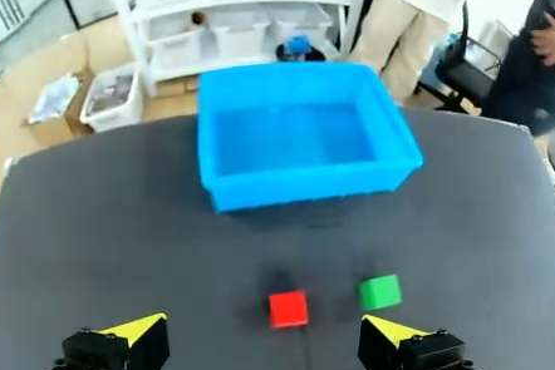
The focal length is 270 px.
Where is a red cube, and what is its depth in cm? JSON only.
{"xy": [286, 306], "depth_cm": 22.9}
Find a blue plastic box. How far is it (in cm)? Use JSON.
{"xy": [290, 133], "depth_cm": 33.3}
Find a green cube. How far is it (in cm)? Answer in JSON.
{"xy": [379, 291], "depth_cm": 23.4}
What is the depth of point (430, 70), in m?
1.343
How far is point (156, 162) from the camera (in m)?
0.318
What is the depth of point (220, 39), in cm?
109.4
